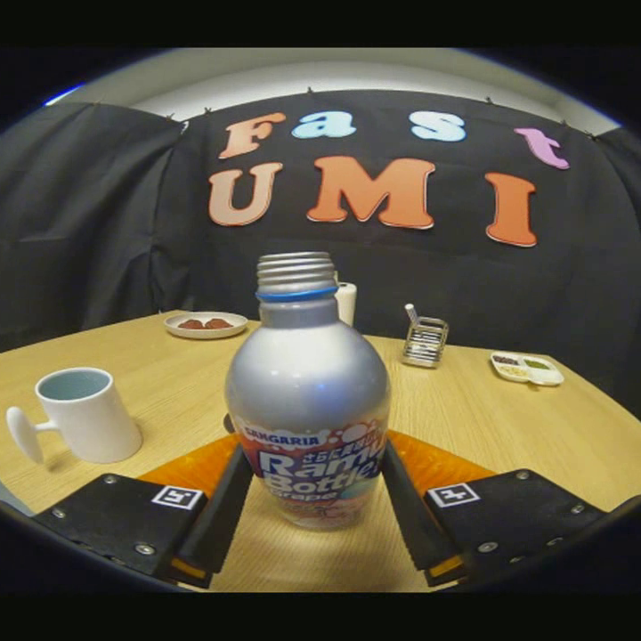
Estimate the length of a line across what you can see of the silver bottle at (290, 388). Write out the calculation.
Real size ≈ 6.1 cm
Edge pixels: (225, 383), (389, 396)
Size in the image = √((389 - 225)² + (396 - 383)²) = 165 px
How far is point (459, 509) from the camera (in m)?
0.06
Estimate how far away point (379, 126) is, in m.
0.67
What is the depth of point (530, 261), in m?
0.66
